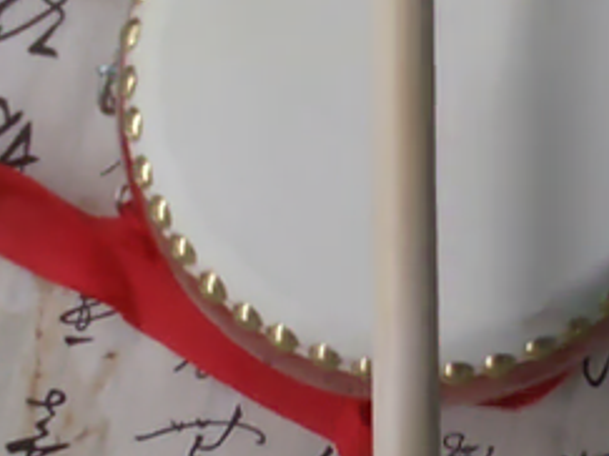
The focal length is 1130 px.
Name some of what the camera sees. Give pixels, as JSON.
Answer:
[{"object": "stick", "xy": [402, 241]}]

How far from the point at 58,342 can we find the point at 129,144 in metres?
0.123

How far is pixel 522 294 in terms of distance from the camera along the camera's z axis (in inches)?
11.55

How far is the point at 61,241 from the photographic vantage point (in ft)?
1.341

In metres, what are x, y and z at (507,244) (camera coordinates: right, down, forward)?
(0.053, 0.004, 0.294)

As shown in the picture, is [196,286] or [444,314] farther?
[196,286]

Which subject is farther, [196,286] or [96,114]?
[96,114]

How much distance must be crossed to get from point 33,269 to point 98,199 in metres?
0.034

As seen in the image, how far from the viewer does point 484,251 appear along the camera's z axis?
0.294m

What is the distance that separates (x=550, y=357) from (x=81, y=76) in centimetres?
20.8

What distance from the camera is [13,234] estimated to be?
0.412m

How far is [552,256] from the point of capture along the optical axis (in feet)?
0.962

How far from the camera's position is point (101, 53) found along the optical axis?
1.385 feet

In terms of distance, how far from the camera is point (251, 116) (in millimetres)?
302

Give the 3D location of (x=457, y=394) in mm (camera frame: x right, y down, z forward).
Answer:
(44, 48, 322)

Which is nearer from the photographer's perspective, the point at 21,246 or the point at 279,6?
the point at 279,6

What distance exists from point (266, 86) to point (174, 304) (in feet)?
0.416

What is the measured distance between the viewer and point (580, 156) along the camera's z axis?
0.968ft
